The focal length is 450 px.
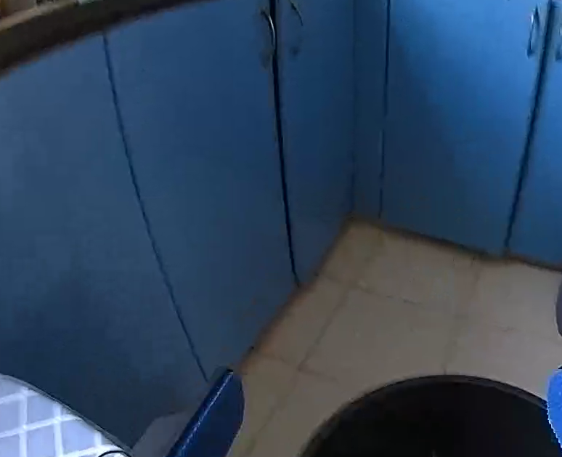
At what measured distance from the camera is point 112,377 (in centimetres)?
62.0

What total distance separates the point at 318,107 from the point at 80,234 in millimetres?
628

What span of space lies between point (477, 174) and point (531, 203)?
16.3cm

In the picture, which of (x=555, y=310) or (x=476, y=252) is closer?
(x=555, y=310)

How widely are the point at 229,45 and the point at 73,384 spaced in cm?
55.4

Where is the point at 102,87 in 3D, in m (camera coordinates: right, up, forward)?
(-0.228, 0.172, 0.507)

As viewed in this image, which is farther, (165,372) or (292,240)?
(292,240)

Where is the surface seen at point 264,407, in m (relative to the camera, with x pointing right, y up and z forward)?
(-0.047, -0.371, 0.892)

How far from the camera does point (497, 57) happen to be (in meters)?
0.873

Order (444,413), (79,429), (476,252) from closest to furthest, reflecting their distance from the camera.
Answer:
(79,429)
(444,413)
(476,252)

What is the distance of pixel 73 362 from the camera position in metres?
0.550

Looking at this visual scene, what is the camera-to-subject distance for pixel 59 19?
0.426 metres

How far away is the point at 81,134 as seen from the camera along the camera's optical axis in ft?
1.642

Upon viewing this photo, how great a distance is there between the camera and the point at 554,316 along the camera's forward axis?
3.212 ft

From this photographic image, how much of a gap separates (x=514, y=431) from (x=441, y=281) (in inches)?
35.16

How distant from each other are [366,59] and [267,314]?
2.190 feet

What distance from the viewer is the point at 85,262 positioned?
1.800 ft

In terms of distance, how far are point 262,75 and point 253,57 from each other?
48mm

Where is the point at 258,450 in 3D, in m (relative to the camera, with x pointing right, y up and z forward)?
(-0.064, -0.430, 0.811)

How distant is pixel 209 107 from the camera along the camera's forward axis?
0.690 m

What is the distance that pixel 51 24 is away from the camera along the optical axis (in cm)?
42.0

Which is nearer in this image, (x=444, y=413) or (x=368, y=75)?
(x=444, y=413)

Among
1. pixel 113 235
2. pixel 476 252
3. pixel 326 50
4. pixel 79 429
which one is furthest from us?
pixel 476 252
